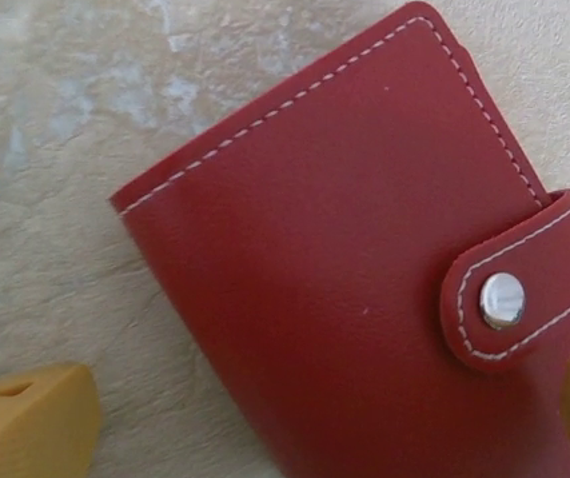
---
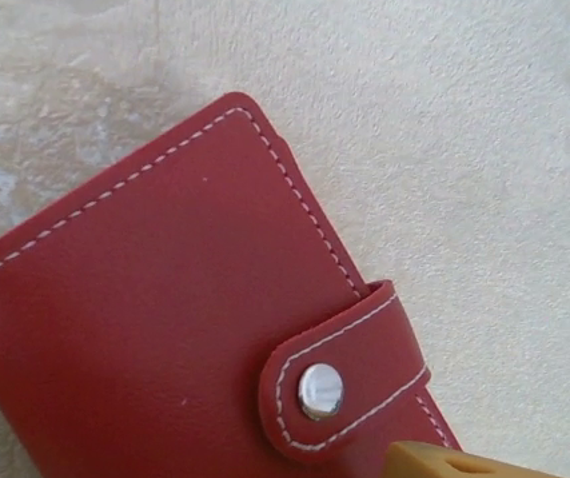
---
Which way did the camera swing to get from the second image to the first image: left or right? Left.
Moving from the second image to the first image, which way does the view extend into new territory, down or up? Down.
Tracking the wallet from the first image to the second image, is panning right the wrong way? Yes.
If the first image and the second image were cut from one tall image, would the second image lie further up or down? Up.
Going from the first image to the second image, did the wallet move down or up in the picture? Down.
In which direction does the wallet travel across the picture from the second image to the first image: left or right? Right.
